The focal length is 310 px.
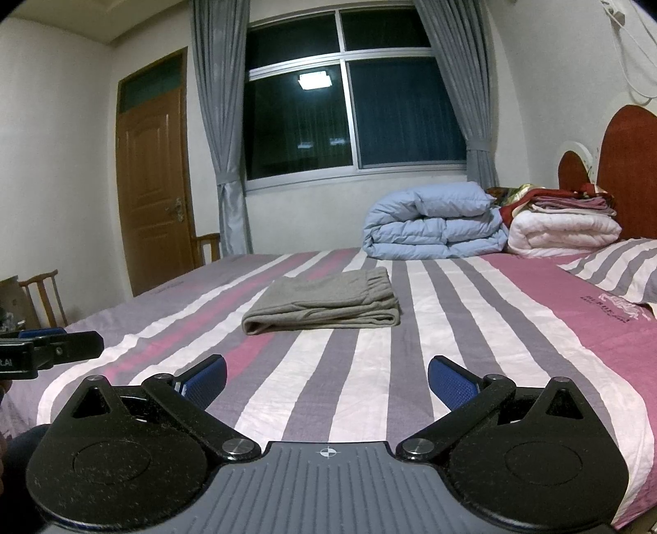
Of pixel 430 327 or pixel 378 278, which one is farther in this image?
pixel 378 278

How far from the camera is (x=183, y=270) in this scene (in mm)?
2208

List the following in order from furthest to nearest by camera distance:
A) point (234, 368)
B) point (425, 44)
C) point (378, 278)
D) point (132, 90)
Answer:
point (132, 90) > point (425, 44) > point (378, 278) > point (234, 368)

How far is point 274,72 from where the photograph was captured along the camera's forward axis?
1.861 metres

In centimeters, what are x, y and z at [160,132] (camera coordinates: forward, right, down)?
(197.9, -136.6, -124.1)

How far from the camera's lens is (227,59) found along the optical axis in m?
1.686

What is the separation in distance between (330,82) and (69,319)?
2.670m

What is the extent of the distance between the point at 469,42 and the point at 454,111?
601 millimetres

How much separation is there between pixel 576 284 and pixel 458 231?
0.508m

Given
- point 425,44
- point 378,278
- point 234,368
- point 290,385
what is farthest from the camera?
point 425,44

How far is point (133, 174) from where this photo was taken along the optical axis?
6.854 feet

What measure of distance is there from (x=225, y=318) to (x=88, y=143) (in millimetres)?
2531

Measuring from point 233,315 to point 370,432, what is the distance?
0.491m

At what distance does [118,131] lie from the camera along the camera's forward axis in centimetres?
202.4

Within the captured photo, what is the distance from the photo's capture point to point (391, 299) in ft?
1.849

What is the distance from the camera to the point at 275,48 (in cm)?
182.1

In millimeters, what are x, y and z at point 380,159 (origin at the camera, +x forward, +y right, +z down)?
(1937, 352, -856)

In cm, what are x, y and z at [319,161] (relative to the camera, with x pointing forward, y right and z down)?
(199.9, -6.3, -86.1)

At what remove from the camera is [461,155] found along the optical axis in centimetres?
183.9

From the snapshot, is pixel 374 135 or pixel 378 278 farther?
pixel 374 135

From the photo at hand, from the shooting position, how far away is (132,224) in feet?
7.188

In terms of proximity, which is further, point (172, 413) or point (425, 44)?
point (425, 44)

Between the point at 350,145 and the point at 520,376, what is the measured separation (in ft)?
6.409
